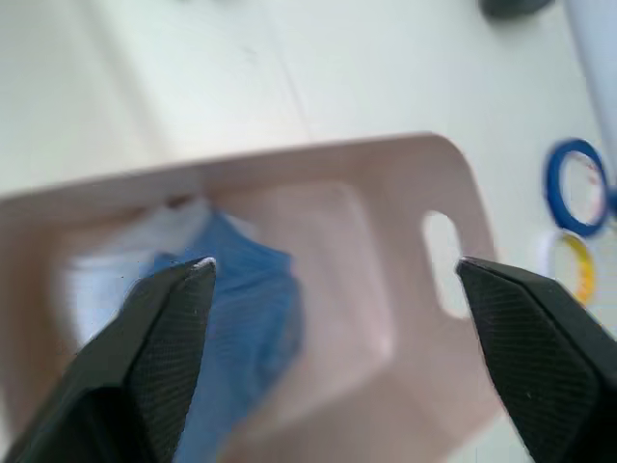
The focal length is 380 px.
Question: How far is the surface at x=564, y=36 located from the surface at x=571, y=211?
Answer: ~23.1cm

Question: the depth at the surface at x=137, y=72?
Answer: ~23.5cm

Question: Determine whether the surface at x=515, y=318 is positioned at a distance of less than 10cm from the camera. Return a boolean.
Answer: true

